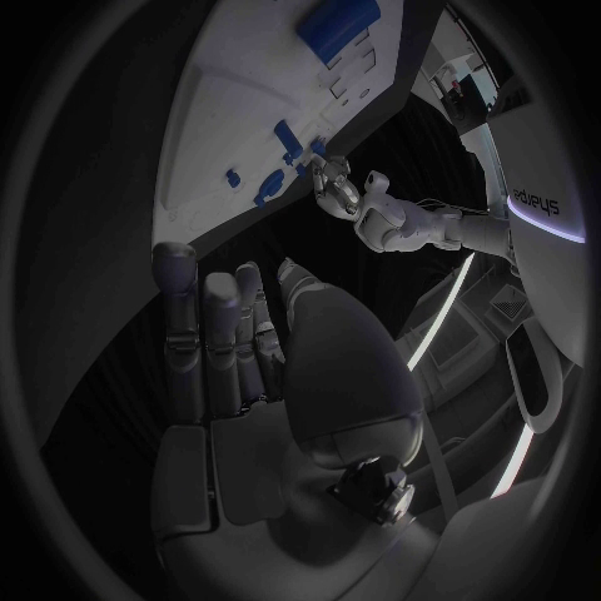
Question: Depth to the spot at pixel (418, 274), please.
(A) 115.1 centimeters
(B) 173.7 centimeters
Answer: A

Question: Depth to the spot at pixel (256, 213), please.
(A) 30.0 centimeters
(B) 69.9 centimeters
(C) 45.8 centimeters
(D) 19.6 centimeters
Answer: C

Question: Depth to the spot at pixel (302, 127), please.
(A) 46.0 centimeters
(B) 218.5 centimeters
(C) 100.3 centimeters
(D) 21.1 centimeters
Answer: D

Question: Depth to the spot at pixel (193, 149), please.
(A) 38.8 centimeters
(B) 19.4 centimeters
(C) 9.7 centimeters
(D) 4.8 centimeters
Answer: C

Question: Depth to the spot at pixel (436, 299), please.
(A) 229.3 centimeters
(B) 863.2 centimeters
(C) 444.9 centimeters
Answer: A

